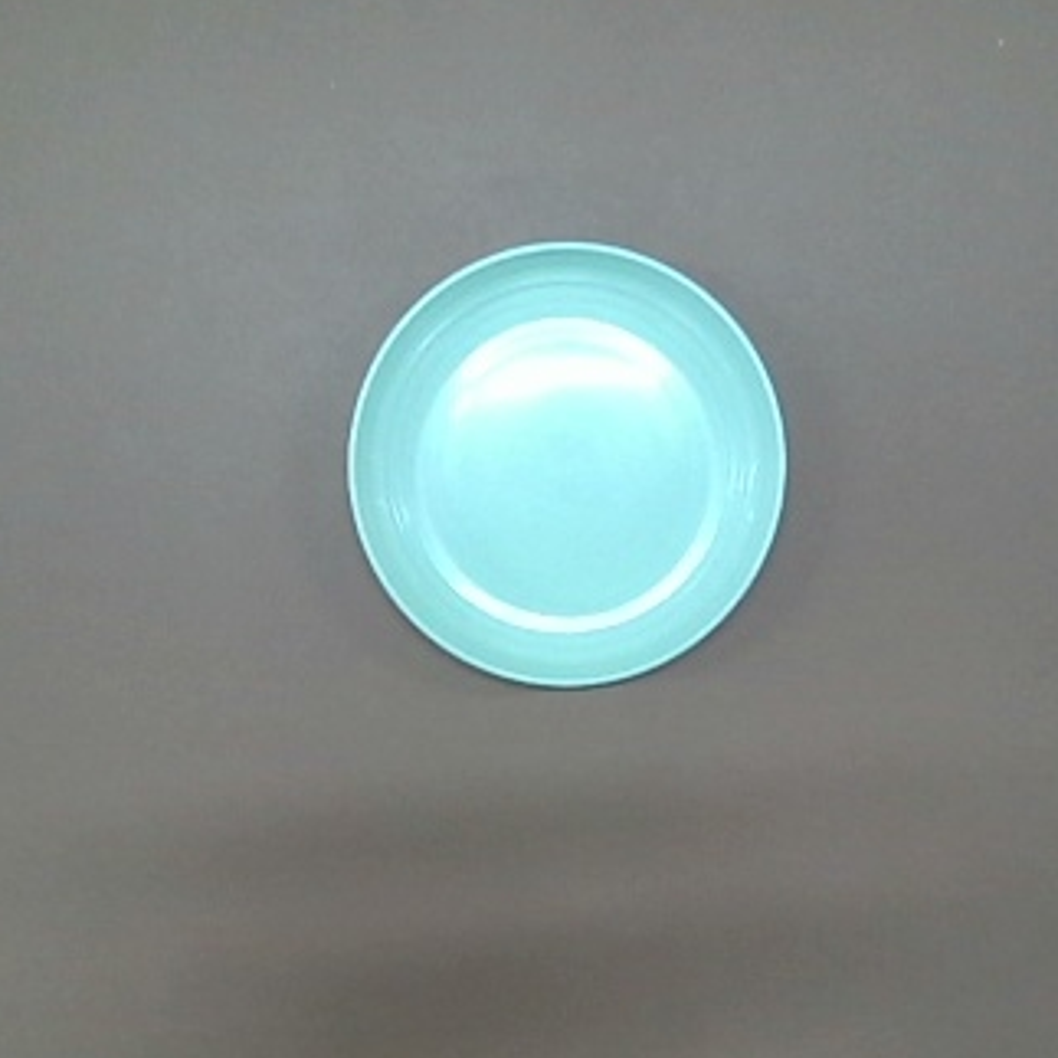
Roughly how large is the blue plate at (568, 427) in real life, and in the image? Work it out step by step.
Actual size ≈ 19.8 cm
Opposite edges: (535, 683), (598, 246)
Size in the image = √((598 − 535)² + (683 − 246)²) = 442 px
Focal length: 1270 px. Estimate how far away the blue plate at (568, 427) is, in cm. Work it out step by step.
Depth = focal length × actual size ÷ size in the image = 1270 × 19.8 ÷ 442 = 56.9 cm
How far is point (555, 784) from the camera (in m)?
0.624
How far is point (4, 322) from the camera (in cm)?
58.2
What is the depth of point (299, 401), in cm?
59.1
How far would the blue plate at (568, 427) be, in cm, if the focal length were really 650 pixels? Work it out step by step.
Depth = focal length × actual size ÷ size in the image = 650 × 19.8 ÷ 442 = 29.1 cm
